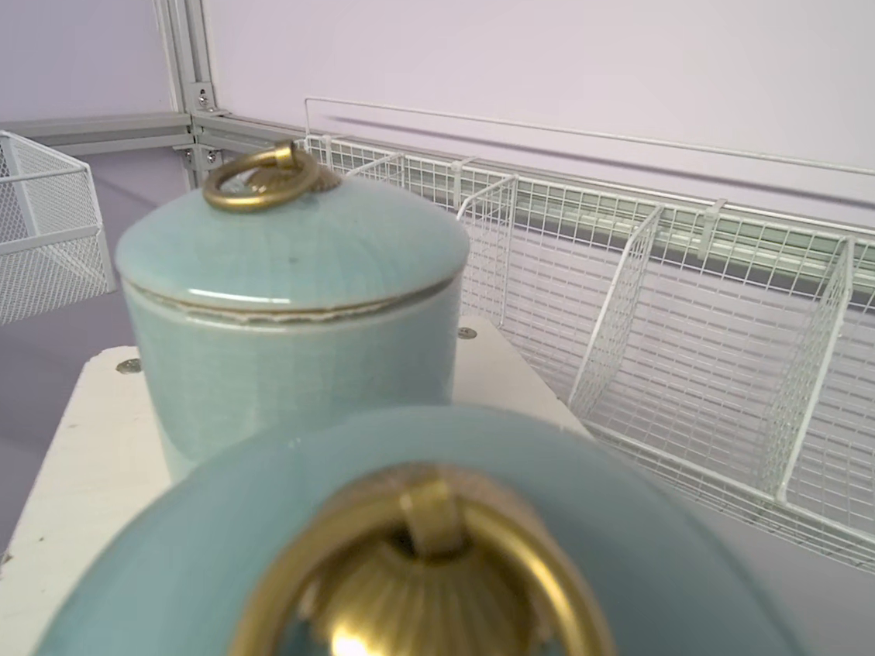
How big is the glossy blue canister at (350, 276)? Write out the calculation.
True size: about 7.4 cm
Opposite edges: (136, 337), (468, 244)
Apparent size = sqrt((468 - 136)^2 + (337 - 244)^2) = 345 px
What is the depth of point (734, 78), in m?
0.32
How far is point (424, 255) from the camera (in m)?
0.11
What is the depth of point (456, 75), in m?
0.42
